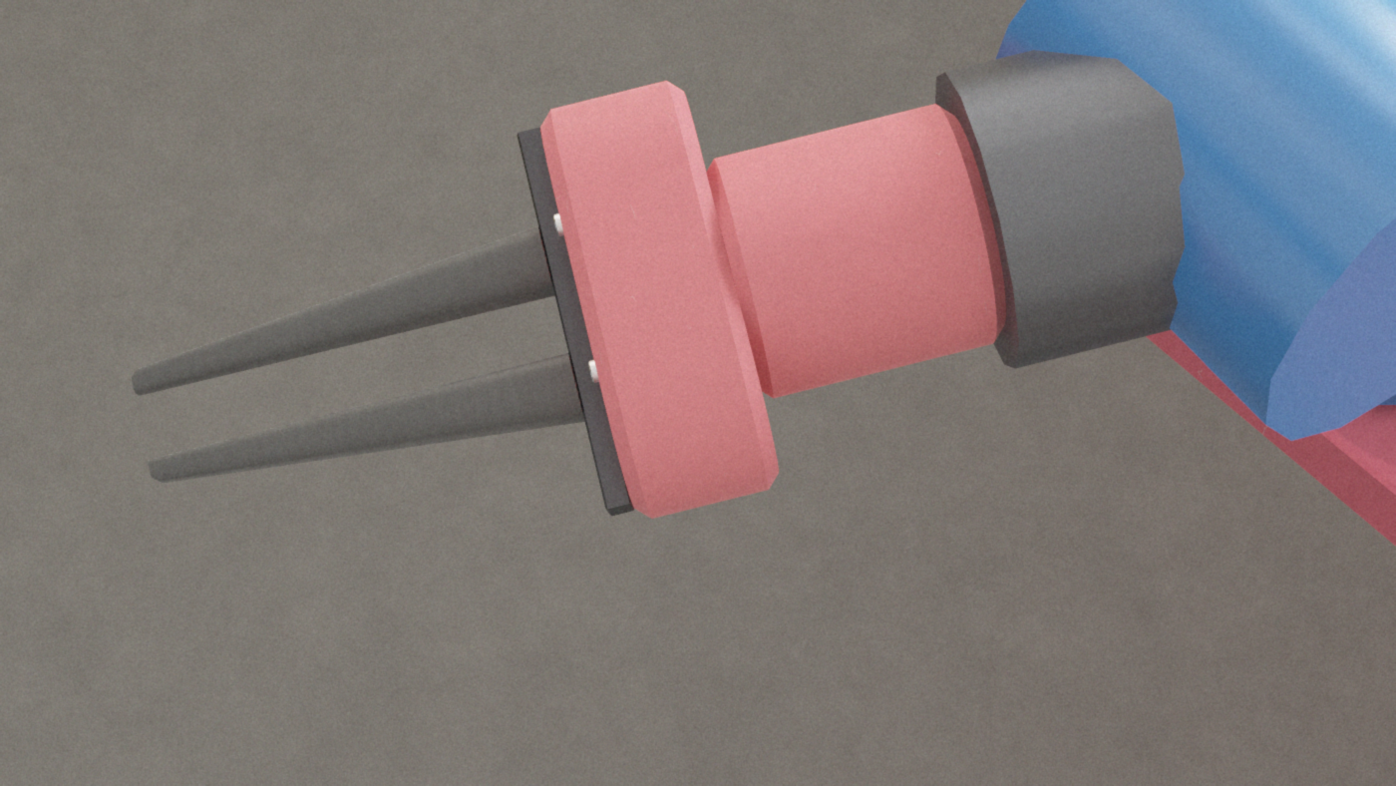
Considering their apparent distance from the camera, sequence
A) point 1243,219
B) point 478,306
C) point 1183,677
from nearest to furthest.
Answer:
point 1243,219
point 478,306
point 1183,677

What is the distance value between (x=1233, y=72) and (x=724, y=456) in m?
0.135

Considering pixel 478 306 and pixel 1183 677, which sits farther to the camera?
pixel 1183 677

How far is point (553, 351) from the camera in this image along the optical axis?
1.887 meters

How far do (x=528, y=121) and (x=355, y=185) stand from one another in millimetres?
175

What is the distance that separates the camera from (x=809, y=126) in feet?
6.716

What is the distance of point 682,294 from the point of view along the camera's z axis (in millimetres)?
470

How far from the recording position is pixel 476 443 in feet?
6.003

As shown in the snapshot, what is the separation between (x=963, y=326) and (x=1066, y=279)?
26mm

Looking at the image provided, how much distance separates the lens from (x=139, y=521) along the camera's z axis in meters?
1.781

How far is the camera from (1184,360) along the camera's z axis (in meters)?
0.884

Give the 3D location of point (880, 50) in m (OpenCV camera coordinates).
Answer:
(0.177, -0.331, 2.107)

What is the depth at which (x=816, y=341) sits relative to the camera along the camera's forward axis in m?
0.477

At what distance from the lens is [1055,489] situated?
5.931 feet

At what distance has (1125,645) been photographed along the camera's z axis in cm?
172.1

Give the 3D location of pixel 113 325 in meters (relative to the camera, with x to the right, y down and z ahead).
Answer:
(-0.510, -0.059, 1.900)

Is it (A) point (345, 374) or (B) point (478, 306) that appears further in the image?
(A) point (345, 374)

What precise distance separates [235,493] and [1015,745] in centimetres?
66.4

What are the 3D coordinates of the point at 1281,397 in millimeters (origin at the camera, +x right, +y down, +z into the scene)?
(126, 1, 470)

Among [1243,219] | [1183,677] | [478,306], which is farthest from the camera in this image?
[1183,677]

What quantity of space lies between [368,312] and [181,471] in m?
0.055

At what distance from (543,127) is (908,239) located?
0.285ft
